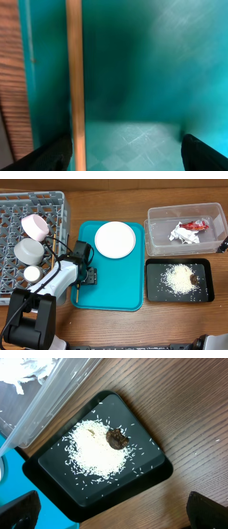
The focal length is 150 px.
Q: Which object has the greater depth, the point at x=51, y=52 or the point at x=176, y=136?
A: The point at x=176, y=136.
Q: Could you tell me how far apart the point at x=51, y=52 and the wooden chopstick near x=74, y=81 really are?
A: 2.0 centimeters.
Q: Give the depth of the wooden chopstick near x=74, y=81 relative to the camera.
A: 8.7 centimeters.
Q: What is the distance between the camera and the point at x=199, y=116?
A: 9.2 centimeters.
